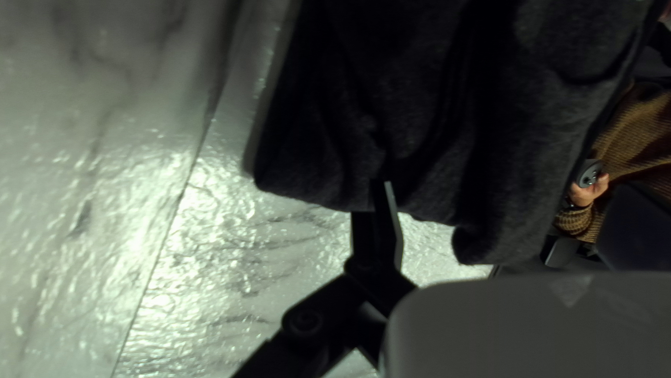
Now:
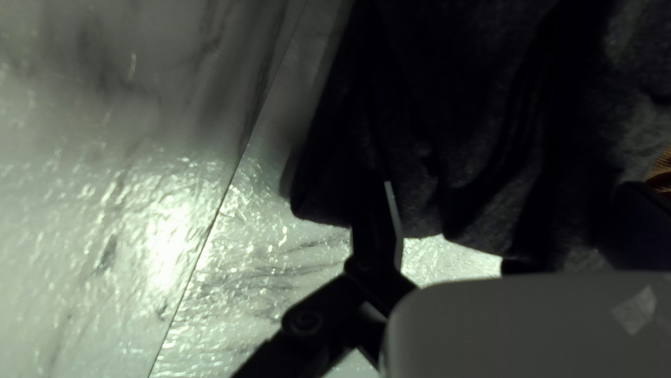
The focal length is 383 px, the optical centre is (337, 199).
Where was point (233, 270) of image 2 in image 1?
[203, 241]
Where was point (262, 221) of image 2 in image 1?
[230, 194]
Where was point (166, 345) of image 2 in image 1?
[140, 313]
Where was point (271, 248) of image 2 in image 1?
[239, 221]
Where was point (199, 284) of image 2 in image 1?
[171, 252]
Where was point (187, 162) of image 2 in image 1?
[156, 133]
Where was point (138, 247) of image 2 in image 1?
[112, 213]
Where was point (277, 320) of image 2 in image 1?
[249, 294]
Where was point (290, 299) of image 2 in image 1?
[260, 273]
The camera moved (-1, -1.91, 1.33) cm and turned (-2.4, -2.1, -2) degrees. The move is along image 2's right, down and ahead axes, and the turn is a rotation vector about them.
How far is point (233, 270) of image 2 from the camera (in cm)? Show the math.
Same point in image 1: (203, 241)
Lens distortion: small
Corrected for the turn = (203, 241) rotated by (2.4, 2.1, 2) degrees = (218, 220)
Parallax in y = 220 - 270 = -50 px
Pixels from centre = 220 - 199 = 21 px
Depth = (focal length * move down - pixels from centre * move ahead) / parallax = (383 * (-1.91) - 21 * 1.33) / (-50) = (-731.53 - 27.93) / (-50) = -759.46 / (-50) = 15.2 cm
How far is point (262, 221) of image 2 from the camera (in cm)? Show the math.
Same point in image 1: (230, 194)
Lens distortion: small
Corrected for the turn = (230, 194) rotated by (2.4, 2.1, 2) degrees = (245, 175)
Parallax in y = 175 - 221 = -46 px
Pixels from centre = 175 - 199 = -24 px
Depth = (focal length * move down - pixels from centre * move ahead) / parallax = (383 * (-1.91) - (-24) * 1.33) / (-46) = (-731.53 - (-31.92)) / (-46) = -699.61 / (-46) = 15.2 cm
